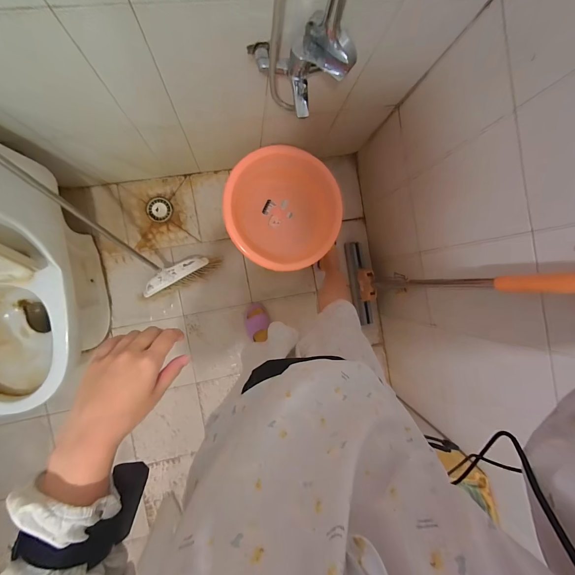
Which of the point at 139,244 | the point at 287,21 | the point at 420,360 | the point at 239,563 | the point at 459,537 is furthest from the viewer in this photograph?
the point at 139,244

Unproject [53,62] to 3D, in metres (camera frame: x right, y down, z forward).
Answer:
(-0.513, -0.495, 0.655)

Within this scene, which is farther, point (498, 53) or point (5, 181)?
point (5, 181)

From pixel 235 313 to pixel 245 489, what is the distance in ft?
3.499

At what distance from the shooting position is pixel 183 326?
1231mm

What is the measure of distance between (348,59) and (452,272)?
23.74 inches

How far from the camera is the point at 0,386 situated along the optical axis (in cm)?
90.0

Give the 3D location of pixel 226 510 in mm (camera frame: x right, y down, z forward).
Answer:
(-43, 157, 210)

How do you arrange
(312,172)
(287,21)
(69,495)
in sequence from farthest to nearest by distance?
(312,172), (287,21), (69,495)

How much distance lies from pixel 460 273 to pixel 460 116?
0.395 meters

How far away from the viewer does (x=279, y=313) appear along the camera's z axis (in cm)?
128.8

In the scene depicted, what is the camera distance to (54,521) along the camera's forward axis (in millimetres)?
230

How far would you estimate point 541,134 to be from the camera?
57.0 centimetres

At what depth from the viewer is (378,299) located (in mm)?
1315

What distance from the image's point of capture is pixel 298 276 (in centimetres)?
125.9

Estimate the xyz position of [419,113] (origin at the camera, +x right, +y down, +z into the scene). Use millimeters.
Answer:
(379, -501, 858)

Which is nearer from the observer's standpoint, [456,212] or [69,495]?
[69,495]

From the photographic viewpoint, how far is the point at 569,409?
1.117 feet

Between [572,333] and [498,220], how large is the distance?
0.277m

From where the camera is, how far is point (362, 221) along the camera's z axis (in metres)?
1.325

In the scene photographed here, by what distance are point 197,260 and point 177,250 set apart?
0.137m

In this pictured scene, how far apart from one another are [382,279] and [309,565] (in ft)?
3.757

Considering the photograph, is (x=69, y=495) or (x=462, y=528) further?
(x=69, y=495)
